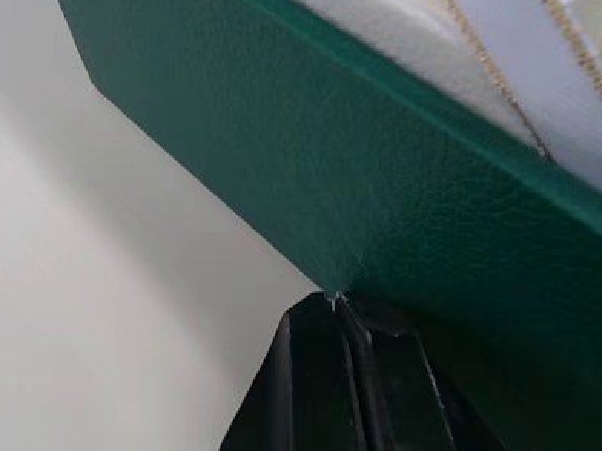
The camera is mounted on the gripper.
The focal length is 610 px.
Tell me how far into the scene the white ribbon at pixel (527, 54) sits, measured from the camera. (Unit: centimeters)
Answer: 5.8
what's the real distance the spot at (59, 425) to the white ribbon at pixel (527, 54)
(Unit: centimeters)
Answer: 9.1
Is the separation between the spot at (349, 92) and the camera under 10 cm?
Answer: Yep.
